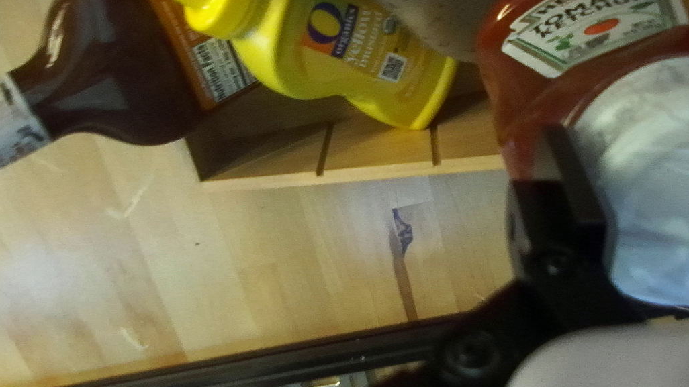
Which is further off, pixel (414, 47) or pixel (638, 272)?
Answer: Pixel (414, 47)
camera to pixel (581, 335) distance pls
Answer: Approx. 0.095 meters
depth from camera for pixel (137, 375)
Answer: Approx. 0.532 meters
